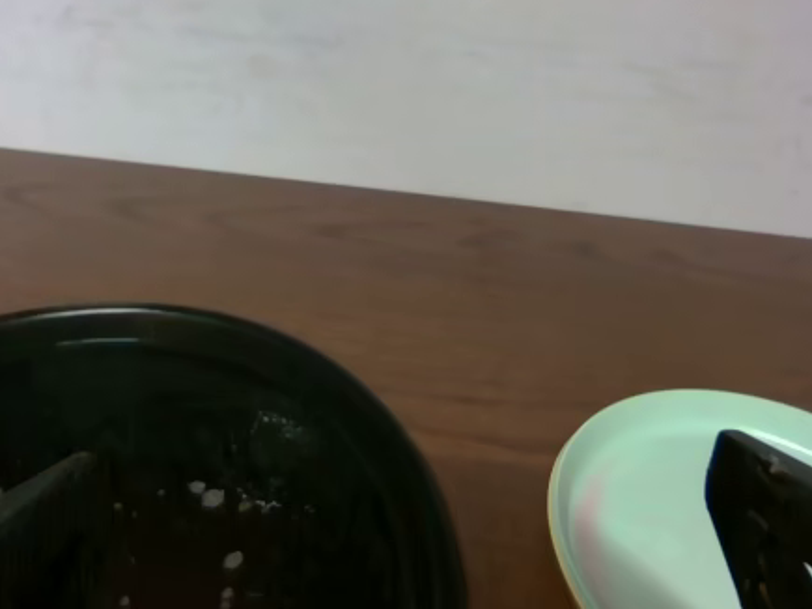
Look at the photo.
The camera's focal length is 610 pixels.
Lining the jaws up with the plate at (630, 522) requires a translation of 11 cm right and 15 cm down.
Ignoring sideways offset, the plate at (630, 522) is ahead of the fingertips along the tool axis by 14 cm.
